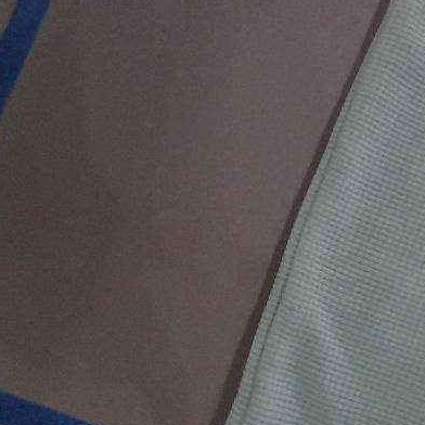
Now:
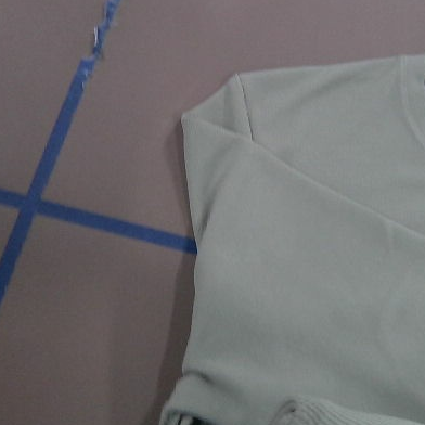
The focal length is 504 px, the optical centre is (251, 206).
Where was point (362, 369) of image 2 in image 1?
out of view
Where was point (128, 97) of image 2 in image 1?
out of view
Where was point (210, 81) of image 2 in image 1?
out of view
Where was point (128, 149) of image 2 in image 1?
out of view
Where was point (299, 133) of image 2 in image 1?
out of view
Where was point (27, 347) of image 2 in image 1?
out of view
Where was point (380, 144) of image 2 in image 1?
out of view
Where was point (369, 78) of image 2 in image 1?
out of view
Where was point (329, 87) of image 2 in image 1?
out of view
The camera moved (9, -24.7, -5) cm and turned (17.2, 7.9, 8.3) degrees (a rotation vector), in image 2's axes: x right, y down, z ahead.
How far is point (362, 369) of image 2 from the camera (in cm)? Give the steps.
Same point in image 1: out of view, so can't triangulate
Depth: about 31.7 cm
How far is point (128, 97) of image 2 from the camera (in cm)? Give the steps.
Same point in image 1: out of view, so can't triangulate
Depth: about 35.9 cm
